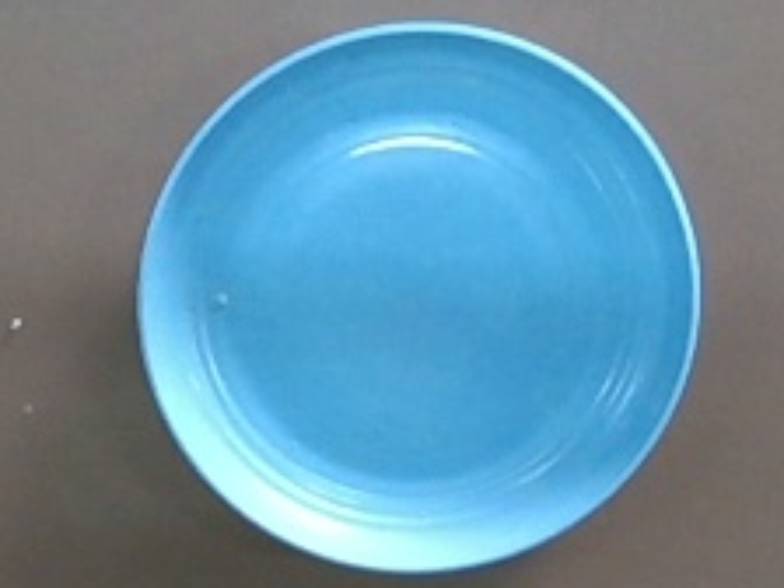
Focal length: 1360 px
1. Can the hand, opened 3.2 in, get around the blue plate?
No.
